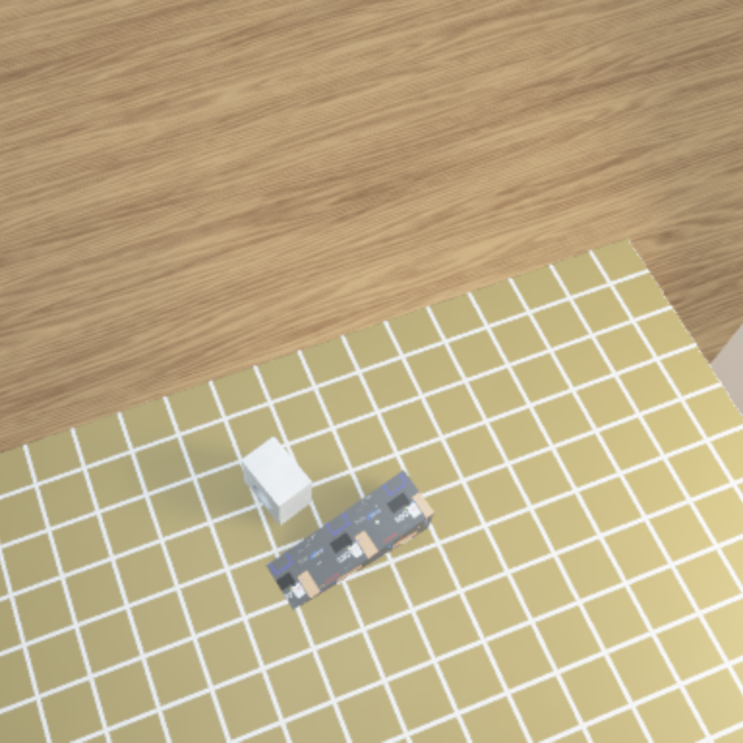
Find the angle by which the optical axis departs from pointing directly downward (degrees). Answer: 27
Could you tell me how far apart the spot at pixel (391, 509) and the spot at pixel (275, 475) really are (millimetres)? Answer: 124
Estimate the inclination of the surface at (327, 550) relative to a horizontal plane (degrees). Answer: 17
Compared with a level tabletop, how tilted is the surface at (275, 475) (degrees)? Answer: 0
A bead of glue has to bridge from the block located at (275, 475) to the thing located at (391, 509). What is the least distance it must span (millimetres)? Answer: 29
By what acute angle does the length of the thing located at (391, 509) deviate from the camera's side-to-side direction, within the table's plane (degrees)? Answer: 33
